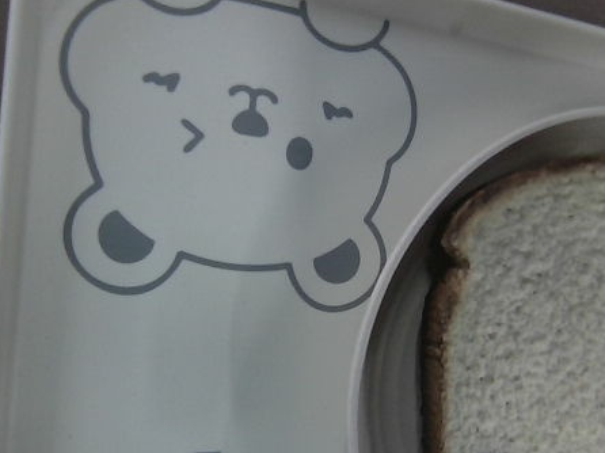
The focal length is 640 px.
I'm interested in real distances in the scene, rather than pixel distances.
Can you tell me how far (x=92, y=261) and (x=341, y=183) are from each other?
7.9 cm

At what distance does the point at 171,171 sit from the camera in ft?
0.62

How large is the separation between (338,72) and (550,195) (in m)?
0.07

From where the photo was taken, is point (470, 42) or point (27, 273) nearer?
point (27, 273)

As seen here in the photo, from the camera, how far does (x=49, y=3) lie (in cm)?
17.9

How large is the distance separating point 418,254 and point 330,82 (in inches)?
2.42

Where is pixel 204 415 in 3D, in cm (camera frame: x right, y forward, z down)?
(-3.0, 19.3, 5.9)

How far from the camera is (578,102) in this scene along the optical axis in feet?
0.73

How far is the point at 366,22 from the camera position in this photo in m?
0.20

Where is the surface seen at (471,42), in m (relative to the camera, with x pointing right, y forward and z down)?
(0.056, 0.213, -0.061)

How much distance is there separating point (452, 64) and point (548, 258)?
0.07 meters

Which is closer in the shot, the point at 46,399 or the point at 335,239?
the point at 46,399

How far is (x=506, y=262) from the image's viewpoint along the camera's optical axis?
0.19 meters

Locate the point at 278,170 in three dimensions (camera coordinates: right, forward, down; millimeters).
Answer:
(-7, 198, -17)

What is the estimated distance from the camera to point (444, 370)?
7.29 inches

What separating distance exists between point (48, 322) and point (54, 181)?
0.04 m

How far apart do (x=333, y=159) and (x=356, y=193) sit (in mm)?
13

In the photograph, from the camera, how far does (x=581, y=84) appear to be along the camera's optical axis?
0.735 feet

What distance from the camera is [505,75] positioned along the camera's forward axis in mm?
217

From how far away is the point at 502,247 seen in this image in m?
0.19

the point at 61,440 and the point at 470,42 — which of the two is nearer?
the point at 61,440
